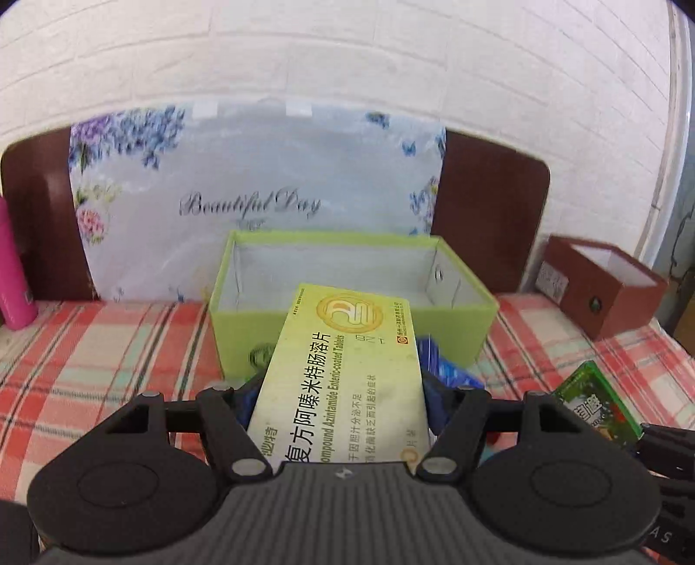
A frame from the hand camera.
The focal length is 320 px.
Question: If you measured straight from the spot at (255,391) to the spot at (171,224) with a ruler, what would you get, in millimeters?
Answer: 316 millimeters

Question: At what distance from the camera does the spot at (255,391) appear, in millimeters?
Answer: 115 millimeters

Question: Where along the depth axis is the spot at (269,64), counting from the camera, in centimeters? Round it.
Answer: 30 centimeters

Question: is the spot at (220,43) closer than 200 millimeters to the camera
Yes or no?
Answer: no

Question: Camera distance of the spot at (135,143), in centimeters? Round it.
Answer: 29 centimeters

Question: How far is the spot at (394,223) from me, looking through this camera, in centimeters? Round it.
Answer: 41 centimeters

